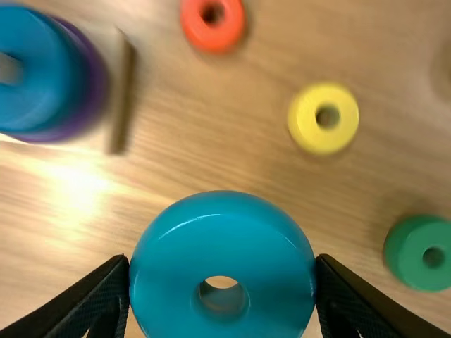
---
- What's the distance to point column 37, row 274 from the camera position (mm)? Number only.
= 210
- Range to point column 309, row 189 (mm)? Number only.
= 209
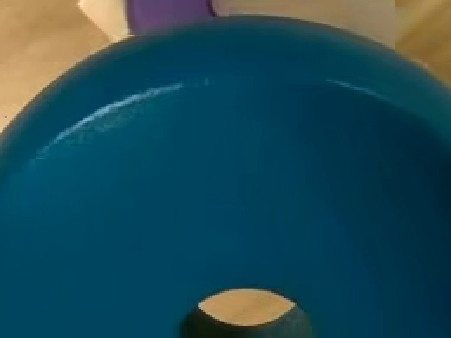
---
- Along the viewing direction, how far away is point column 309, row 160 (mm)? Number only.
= 64
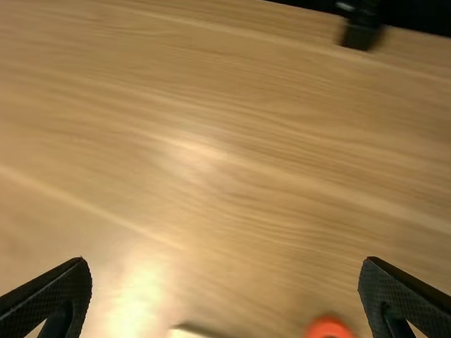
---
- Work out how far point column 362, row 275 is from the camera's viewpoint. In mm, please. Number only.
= 92
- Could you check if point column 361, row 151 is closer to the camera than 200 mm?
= No
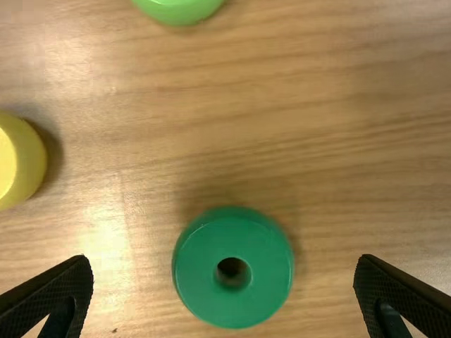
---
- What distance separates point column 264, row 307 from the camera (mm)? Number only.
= 125
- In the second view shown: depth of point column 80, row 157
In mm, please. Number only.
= 65
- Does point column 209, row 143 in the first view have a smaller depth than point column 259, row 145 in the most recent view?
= No
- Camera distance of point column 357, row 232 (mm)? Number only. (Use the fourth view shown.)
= 141
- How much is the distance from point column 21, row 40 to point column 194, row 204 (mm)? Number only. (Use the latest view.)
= 124
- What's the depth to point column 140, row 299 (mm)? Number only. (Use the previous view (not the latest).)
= 286
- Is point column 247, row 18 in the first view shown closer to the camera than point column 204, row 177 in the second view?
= No
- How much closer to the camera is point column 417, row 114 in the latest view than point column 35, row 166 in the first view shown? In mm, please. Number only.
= 66
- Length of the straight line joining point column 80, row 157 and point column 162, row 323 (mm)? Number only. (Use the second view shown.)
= 20
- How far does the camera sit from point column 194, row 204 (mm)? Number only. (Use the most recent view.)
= 143
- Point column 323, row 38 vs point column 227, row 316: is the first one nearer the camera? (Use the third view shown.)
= No
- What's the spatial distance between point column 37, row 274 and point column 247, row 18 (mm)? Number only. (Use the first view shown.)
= 250
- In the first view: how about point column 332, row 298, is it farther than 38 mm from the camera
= Yes
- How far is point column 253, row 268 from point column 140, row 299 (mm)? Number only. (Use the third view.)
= 119
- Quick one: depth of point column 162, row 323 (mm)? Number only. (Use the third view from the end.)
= 72
